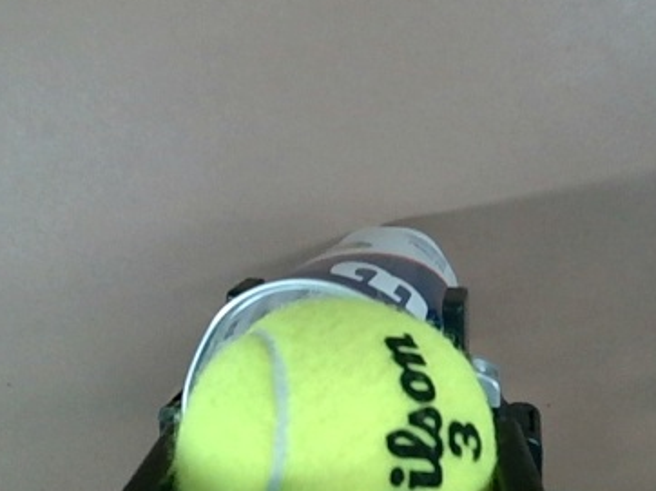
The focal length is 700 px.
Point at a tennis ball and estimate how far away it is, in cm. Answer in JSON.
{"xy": [337, 448], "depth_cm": 11.4}
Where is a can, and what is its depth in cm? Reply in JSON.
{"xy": [394, 267], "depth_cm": 27.2}
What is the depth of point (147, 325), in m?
0.429
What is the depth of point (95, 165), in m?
0.420
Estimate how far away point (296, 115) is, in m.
0.400
